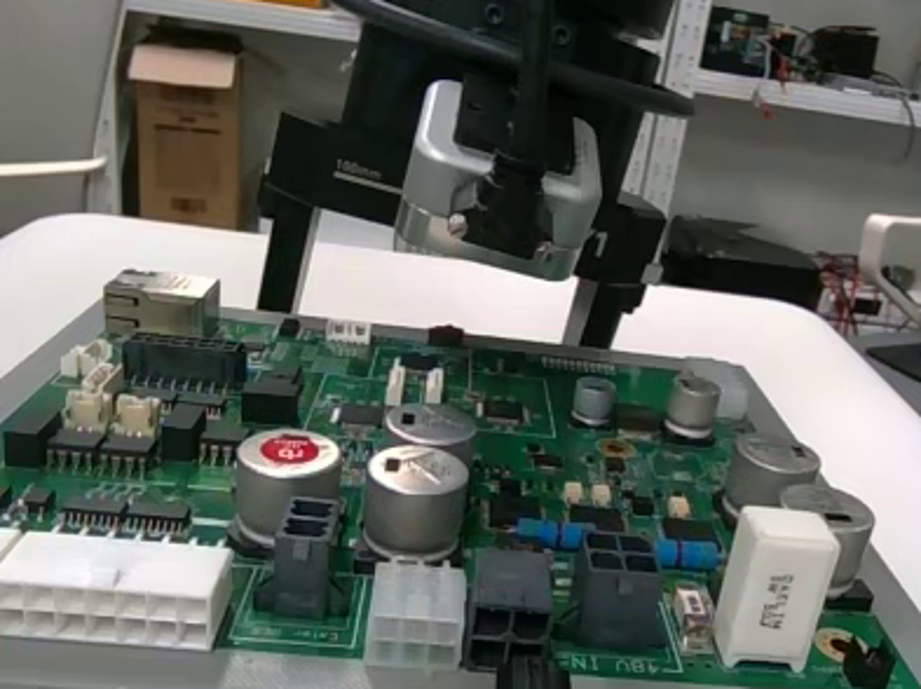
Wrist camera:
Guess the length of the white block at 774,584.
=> about 2.5 cm
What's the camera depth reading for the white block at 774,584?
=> about 14.8 cm
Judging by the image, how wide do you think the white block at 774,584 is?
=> about 1.6 cm
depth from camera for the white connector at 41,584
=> about 13.2 cm
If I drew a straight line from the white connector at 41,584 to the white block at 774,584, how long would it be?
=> about 11.0 cm
